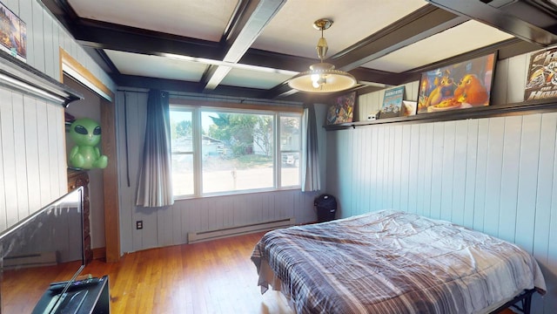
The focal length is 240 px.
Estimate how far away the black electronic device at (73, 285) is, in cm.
146.3
